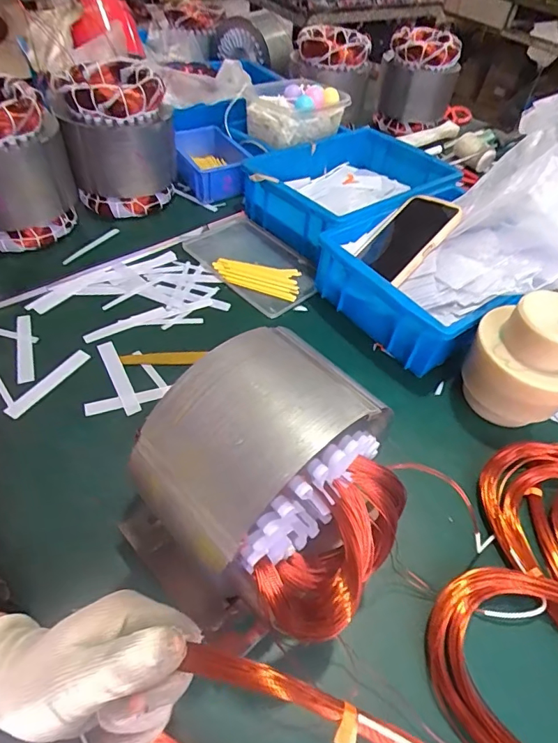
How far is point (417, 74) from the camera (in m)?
0.87
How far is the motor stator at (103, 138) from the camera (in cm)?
65.5
